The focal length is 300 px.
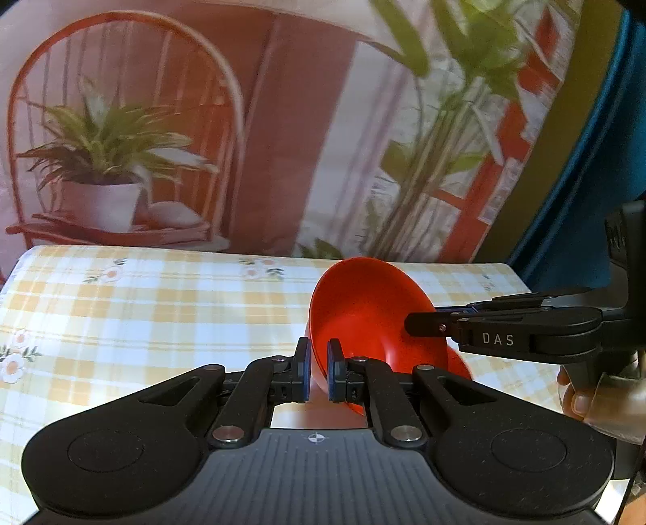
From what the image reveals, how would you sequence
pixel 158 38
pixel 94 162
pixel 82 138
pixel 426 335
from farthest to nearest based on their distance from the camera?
1. pixel 94 162
2. pixel 82 138
3. pixel 158 38
4. pixel 426 335

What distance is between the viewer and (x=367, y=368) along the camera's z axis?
10.1 cm

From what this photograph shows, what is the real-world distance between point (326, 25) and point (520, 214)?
66.1 centimetres

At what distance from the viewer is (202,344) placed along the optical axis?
292 millimetres

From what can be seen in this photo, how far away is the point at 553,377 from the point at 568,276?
27.8 cm

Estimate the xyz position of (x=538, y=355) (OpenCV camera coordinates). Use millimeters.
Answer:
(108, 40, 113)

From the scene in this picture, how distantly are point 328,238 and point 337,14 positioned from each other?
1.207 ft

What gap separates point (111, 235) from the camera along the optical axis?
0.417 meters

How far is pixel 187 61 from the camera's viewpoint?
28.1cm

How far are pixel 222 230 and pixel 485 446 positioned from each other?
1.593 ft

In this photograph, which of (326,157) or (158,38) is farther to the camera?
(326,157)

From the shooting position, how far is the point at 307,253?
0.544 m

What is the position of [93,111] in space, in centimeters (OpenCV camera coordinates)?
(-30.6, -22.2, 28.3)

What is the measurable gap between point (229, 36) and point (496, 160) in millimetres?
483

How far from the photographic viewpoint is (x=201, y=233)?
47.2cm

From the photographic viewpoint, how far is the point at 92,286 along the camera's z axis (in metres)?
0.296

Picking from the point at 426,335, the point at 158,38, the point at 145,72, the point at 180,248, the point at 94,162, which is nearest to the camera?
the point at 426,335

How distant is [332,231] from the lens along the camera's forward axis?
521mm

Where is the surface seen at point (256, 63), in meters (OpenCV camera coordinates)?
(-0.076, -0.262, 0.305)

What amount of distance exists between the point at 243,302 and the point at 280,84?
28.1cm

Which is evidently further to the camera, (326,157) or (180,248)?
(180,248)

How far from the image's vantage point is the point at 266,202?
46.0cm
